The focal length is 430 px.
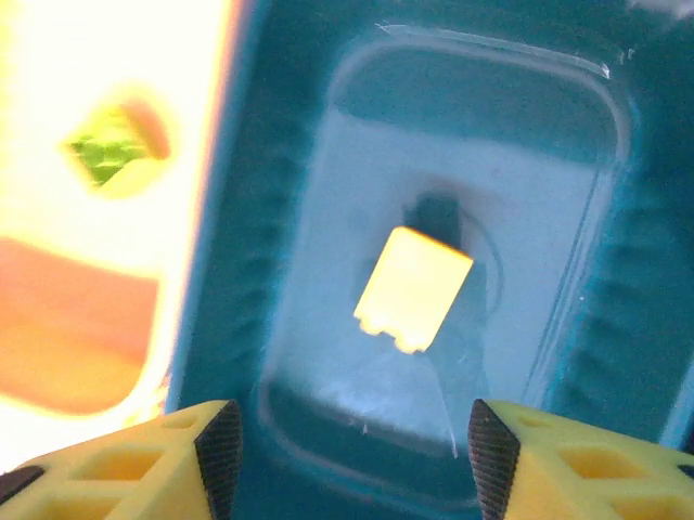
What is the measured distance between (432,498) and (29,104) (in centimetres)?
29.3

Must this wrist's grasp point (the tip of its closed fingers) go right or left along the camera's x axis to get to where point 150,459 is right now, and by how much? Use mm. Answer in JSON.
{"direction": "left", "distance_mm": 34}

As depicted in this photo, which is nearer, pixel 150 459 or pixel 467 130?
pixel 150 459

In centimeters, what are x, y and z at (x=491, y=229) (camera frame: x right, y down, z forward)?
(6.4, -1.6, 18.9)

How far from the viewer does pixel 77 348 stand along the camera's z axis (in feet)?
0.731

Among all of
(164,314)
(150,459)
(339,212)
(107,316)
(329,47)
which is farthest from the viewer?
(107,316)

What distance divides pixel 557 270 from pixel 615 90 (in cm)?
7.6

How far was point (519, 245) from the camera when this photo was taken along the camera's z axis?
0.188m

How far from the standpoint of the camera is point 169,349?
6.00 inches

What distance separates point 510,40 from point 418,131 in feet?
0.165

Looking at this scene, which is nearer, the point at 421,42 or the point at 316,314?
the point at 421,42

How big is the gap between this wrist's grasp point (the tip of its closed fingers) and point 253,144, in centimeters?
10.8

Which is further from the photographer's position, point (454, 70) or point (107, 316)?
point (107, 316)

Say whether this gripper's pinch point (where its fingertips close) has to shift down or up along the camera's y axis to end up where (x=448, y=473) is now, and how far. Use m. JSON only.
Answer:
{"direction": "down", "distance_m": 0.066}

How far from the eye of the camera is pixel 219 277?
166mm

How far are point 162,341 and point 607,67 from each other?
0.200 meters

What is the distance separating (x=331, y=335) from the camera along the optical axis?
0.680 ft

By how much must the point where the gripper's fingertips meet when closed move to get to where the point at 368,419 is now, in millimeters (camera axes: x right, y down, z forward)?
(8, 42, 115)

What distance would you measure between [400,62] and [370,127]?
0.031 m

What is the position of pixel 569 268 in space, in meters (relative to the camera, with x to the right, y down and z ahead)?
(0.096, 0.002, 0.184)

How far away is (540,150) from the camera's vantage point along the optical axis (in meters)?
0.180

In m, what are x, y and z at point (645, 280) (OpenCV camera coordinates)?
(0.108, 0.006, 0.152)

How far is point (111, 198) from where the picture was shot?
8.79 inches

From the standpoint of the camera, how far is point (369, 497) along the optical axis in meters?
0.206

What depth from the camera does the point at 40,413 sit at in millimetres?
169

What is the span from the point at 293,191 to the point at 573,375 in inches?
5.83

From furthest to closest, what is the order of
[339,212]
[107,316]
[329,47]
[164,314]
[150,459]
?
[107,316] > [339,212] > [329,47] > [164,314] > [150,459]
